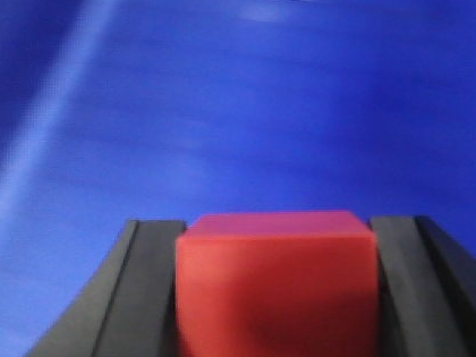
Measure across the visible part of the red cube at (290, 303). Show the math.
Physical size ≈ 3.4 cm
Edges: (177, 303), (376, 303)
Size in the image = 376 − 177 = 199 px
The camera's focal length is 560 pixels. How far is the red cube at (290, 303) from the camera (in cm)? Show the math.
Distance from the camera = focal length × physical size / size in the image = 560 × 3.4 / 199 = 9.6 cm
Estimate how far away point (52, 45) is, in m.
0.41
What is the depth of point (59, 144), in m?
0.38
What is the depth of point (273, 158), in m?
0.38
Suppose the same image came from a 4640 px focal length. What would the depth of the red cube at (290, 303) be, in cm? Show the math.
Distance from the camera = focal length × physical size / size in the image = 4640 × 3.4 / 199 = 79.3 cm
